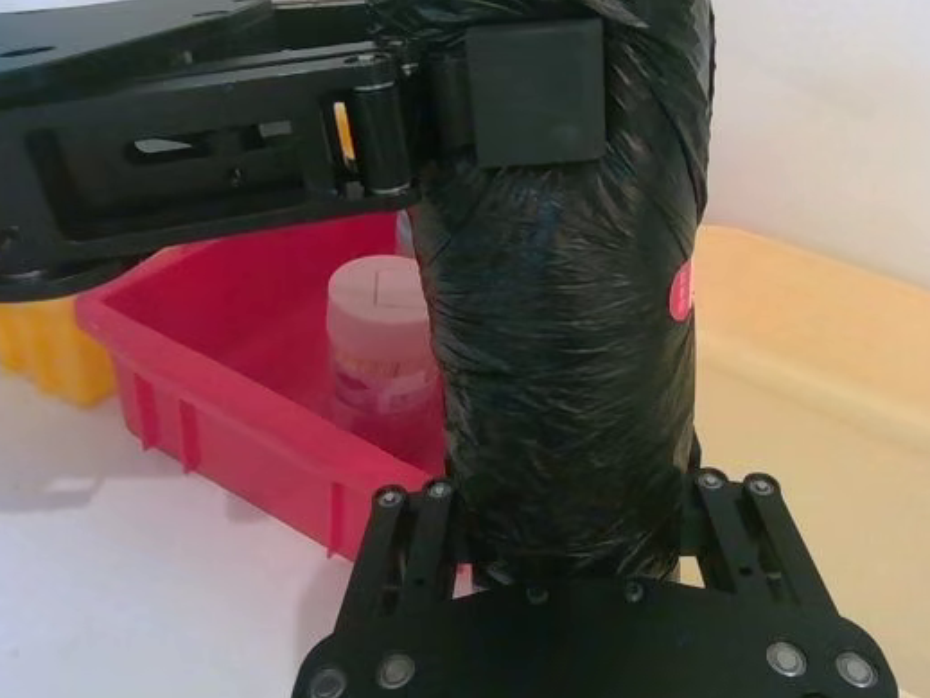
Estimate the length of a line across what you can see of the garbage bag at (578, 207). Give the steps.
Physical size ≈ 5.0 cm
Endpoints: (415, 210), (704, 206)
Apparent size = √((704 − 415)² + (210 − 206)²) = 289 px
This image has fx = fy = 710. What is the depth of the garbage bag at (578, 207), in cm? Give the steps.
Depth = focal length × physical size ÷ apparent size = 710 × 5.0 ÷ 289 = 12.3 cm
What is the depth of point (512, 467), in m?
0.132
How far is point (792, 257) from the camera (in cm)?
38.8
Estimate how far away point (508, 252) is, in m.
0.113
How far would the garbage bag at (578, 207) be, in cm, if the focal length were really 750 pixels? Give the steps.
Depth = focal length × physical size ÷ apparent size = 750 × 5.0 ÷ 289 = 13.0 cm
